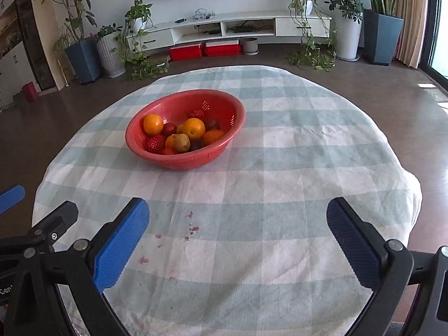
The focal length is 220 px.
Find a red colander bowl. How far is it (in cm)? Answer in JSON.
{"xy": [221, 106], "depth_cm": 38.7}
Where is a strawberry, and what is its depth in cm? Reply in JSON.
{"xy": [155, 143], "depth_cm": 33.2}
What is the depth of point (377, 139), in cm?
33.2
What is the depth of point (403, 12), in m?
1.492
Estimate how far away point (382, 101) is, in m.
1.306
